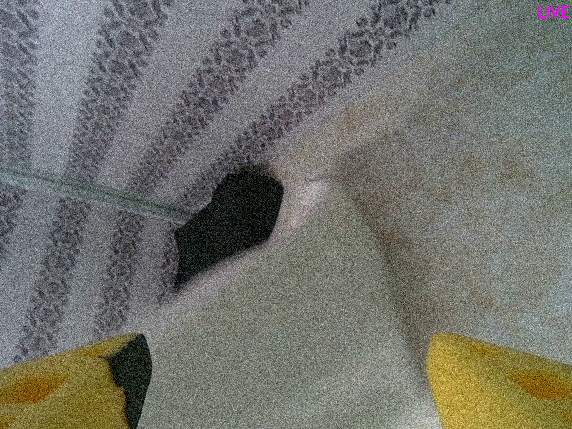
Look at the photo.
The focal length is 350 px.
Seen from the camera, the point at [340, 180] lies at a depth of 22 inches.
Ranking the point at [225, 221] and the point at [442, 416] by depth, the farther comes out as the point at [225, 221].
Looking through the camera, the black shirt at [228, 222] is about 28 inches away.
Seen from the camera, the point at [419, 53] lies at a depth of 19 inches.
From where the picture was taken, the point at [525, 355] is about 3 inches away.
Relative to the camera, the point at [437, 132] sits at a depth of 17 inches.
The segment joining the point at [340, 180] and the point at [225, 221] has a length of 11 inches.
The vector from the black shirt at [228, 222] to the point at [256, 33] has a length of 14 inches.
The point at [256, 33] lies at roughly 18 inches from the camera.
